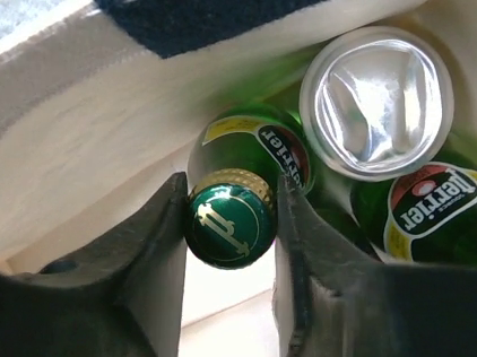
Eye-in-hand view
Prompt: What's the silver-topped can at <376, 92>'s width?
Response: I'd estimate 5 centimetres.

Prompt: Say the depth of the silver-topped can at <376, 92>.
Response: Looks like 16 centimetres.

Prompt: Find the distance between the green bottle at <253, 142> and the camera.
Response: The green bottle at <253, 142> sits about 17 centimetres away.

